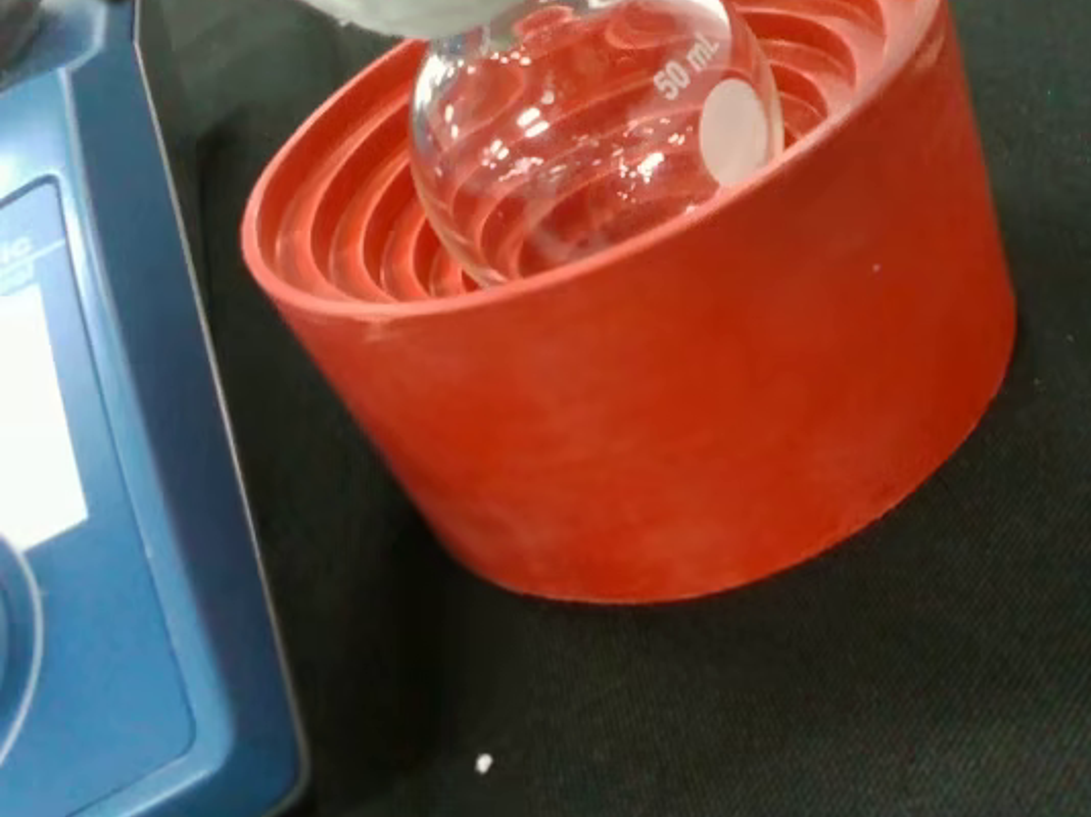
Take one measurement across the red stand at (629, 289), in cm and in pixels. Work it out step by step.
True size ≈ 8.2 cm
Edges: (356, 416), (975, 129)
Apparent size = √((975 - 356)² + (416 - 129)²) = 682 px
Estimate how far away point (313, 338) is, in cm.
14.5
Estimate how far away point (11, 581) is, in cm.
13.7
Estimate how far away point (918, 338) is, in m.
0.145
